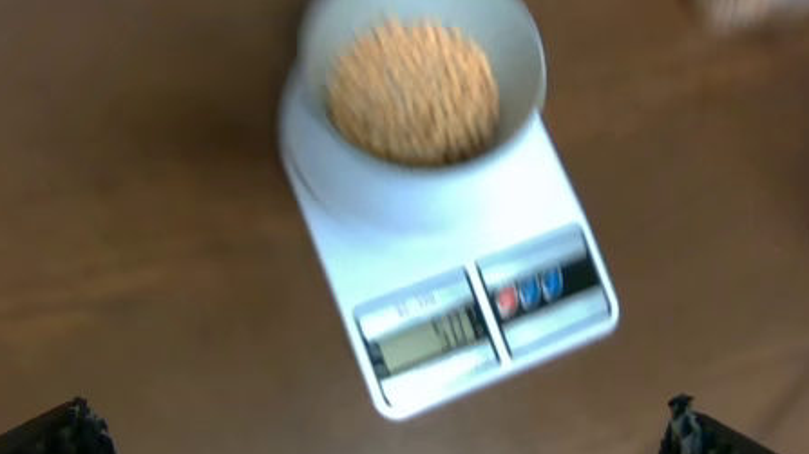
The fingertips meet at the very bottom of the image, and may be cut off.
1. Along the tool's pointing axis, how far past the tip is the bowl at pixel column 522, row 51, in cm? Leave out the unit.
24.4
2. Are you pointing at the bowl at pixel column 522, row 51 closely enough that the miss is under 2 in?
no
